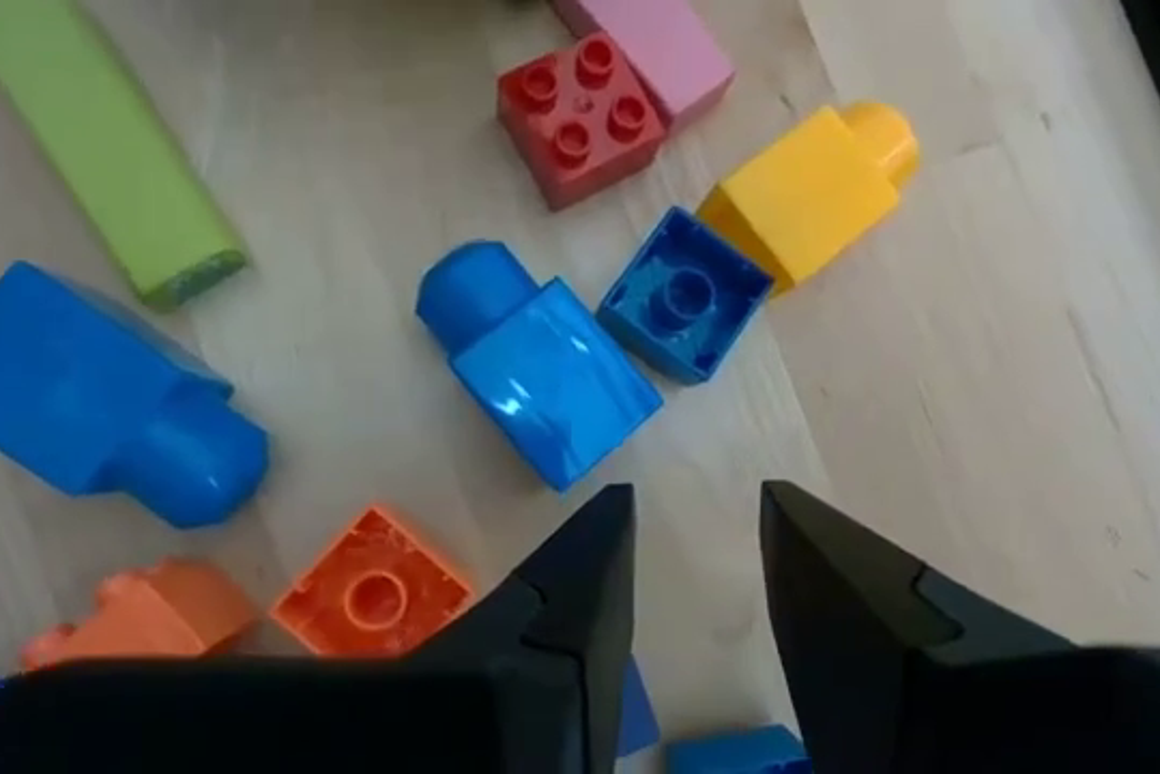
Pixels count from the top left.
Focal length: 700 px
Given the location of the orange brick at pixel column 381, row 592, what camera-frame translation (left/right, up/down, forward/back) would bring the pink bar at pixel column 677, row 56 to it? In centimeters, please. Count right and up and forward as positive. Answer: (-6.7, -13.1, -3.1)
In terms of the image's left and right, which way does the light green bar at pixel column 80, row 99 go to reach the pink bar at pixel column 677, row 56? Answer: right
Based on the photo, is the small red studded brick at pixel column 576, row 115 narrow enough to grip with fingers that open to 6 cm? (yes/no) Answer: yes
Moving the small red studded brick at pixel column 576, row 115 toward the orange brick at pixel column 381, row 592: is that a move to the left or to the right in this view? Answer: left
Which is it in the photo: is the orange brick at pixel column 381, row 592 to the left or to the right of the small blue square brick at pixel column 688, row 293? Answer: left
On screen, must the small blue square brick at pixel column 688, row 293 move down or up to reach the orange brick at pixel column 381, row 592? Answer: down
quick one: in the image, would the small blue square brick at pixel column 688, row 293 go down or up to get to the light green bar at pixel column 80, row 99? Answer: up
